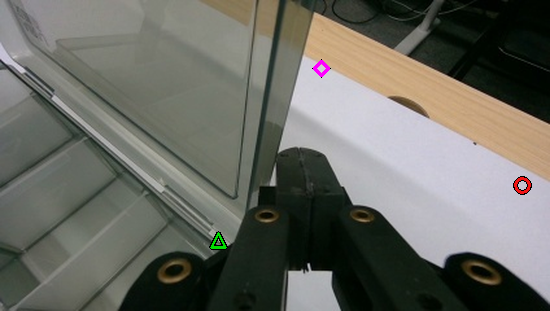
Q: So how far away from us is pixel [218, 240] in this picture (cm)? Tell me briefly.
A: Depth: 10.7 centimetres.
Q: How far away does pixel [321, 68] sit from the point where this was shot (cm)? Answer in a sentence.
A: The depth is 24.7 centimetres.
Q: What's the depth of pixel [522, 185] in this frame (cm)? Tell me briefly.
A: Somewhere near 19.0 centimetres.
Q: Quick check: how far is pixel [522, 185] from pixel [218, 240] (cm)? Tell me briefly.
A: Looks like 20.7 centimetres.
